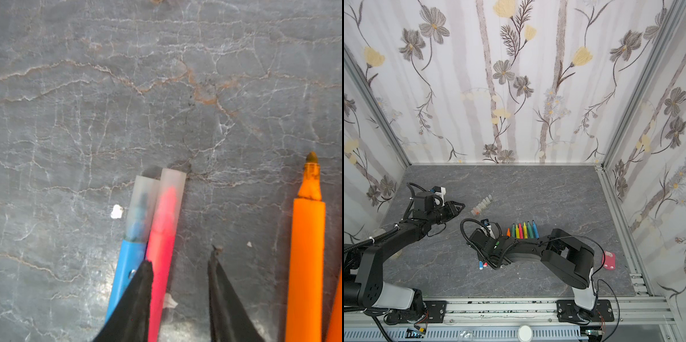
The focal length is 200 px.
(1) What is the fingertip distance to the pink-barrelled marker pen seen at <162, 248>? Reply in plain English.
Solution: 0.021 m, roughly.
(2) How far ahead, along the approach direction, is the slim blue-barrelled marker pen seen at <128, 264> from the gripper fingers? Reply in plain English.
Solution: About 0.014 m along the axis.
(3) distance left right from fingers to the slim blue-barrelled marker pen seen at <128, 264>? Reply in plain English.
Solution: Just about 0.027 m to the left.
